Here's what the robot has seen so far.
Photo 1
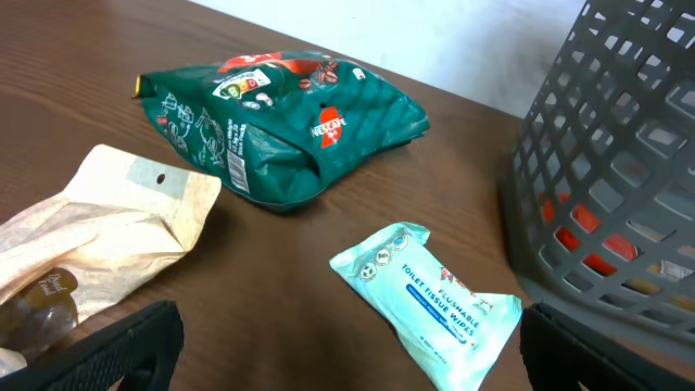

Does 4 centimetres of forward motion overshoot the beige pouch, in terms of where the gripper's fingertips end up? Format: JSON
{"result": false}
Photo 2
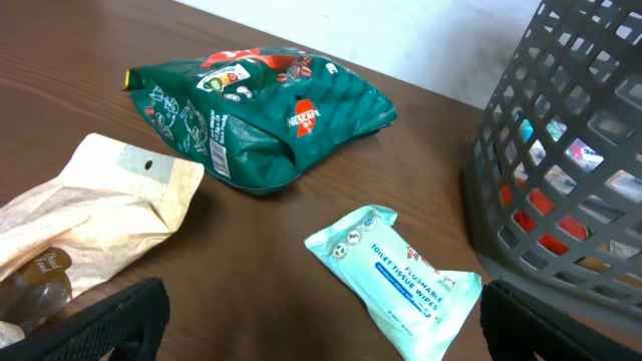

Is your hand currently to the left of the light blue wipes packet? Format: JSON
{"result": true}
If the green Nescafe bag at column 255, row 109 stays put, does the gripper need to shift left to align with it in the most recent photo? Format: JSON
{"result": true}
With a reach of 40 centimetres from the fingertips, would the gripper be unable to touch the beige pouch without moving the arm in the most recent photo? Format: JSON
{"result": false}
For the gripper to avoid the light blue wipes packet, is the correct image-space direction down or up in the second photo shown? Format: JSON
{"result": "up"}
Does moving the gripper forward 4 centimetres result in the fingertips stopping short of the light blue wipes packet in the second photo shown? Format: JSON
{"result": true}
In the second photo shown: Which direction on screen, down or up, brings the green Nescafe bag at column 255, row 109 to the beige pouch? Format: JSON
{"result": "down"}
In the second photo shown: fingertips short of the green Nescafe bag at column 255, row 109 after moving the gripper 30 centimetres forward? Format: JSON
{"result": false}
